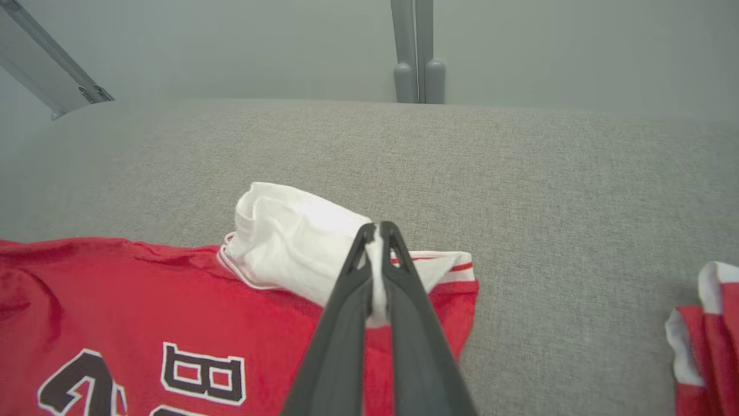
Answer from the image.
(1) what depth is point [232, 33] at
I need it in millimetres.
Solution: 584 millimetres.
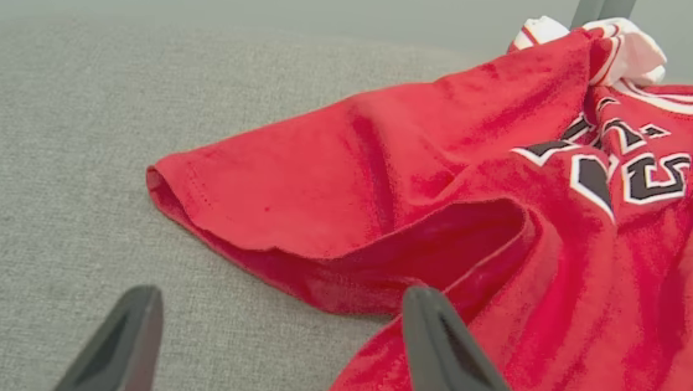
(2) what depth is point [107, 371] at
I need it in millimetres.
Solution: 79 millimetres.
